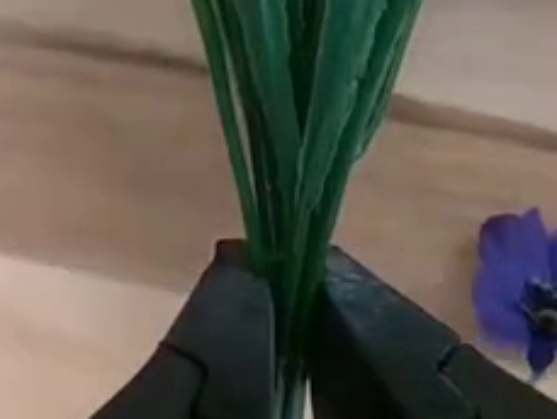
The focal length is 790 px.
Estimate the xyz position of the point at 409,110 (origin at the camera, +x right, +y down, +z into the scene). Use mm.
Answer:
(20, -15, 119)

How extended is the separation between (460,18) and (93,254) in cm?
6.9

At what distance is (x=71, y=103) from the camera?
0.390 feet

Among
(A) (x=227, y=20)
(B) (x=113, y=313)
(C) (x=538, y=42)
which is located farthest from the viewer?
(B) (x=113, y=313)

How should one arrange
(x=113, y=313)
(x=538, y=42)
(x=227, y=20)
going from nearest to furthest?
1. (x=227, y=20)
2. (x=538, y=42)
3. (x=113, y=313)

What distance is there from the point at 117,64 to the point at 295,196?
39 mm

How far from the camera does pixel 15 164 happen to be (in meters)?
0.124

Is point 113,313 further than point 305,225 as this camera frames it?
Yes

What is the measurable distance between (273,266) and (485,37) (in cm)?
4.7

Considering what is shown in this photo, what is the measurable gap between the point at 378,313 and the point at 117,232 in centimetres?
5.9

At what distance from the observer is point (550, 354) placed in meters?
0.139

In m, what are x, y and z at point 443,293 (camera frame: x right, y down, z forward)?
(0.027, 0.013, 0.134)

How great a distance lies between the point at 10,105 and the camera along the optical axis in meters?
0.119

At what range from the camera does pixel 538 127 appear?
0.395 ft

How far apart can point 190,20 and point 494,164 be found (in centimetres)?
5.1

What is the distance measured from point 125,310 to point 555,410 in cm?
8.5

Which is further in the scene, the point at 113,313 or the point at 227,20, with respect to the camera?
the point at 113,313

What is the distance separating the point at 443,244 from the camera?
0.130m

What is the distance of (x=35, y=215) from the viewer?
0.419 ft

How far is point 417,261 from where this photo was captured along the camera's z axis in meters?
0.131

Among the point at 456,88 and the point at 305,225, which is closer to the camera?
the point at 305,225

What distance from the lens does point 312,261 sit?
3.88 inches

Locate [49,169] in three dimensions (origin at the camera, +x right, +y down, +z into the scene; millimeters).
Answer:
(-37, -7, 124)
